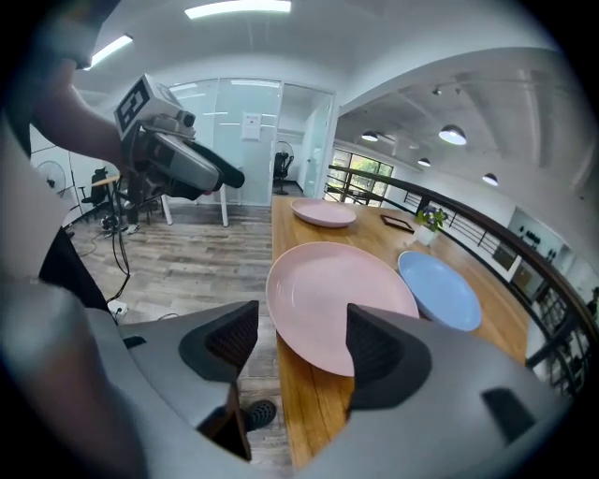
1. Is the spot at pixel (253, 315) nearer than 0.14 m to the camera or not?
yes
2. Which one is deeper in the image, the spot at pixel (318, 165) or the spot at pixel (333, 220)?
the spot at pixel (318, 165)
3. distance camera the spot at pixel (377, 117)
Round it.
3.6 m
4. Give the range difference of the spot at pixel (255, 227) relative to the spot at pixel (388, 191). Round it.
-4.0 m
